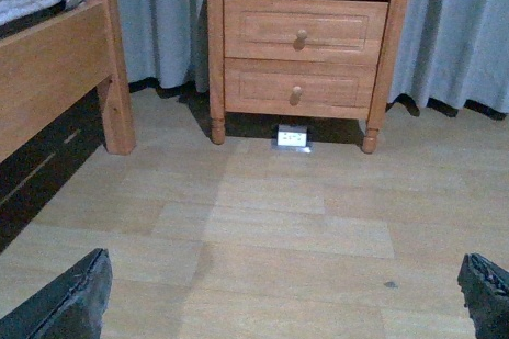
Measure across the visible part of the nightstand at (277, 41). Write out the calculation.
Real size ≈ 43.5 cm
Opposite edges: (209, 37), (396, 49)
Size in pixels = √((396 − 209)² + (49 − 37)²) = 187 px
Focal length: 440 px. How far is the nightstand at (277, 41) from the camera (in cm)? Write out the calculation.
Distance from the camera = focal length × real size / size in pixels = 440 × 43.5 / 187 = 102.4 cm
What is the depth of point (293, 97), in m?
1.10
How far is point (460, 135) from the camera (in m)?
1.29
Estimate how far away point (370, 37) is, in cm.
100.0
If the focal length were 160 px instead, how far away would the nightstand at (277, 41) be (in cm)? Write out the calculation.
Distance from the camera = focal length × real size / size in pixels = 160 × 43.5 / 187 = 37.2 cm
